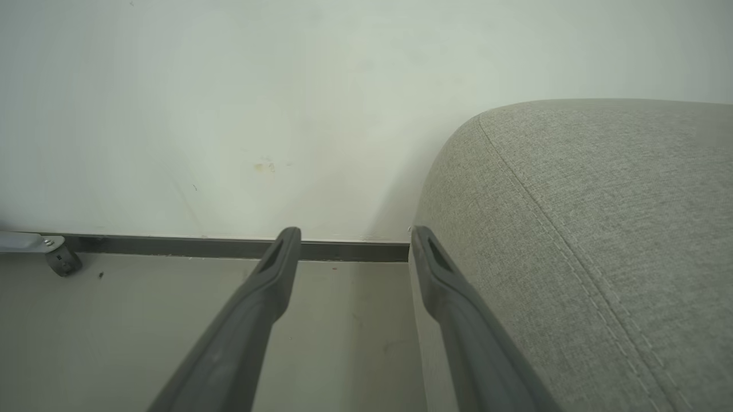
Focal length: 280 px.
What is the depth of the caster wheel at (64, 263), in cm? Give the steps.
Real size ≈ 5.3 cm
Opposite edges: (57, 249), (70, 274)
Size in the image = sqrt((70 - 57)^2 + (274 - 249)^2) = 28 px
Distance = focal length * real size / size in the image = 280 * 5.3 / 28 = 53.0 cm
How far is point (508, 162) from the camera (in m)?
0.207
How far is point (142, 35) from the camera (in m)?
0.322
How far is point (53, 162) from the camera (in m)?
0.440
